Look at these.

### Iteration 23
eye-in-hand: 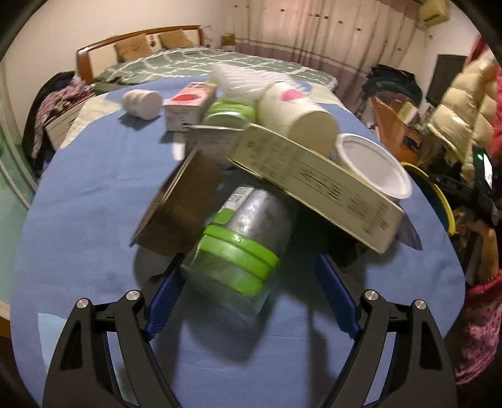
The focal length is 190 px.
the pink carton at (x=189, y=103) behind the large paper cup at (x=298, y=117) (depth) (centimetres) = 7.2
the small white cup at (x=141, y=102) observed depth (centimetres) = 22.3
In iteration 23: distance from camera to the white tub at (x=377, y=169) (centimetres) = 18.9

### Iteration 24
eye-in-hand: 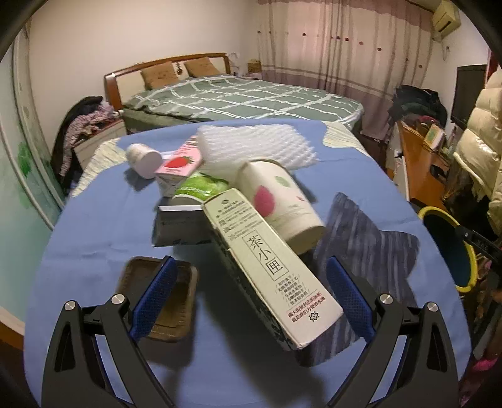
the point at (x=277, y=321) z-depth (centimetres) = 8.4
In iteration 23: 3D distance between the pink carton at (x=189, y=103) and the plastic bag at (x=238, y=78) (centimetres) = 7.0
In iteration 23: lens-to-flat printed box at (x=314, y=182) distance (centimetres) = 11.0
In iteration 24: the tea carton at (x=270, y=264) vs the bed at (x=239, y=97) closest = tea carton
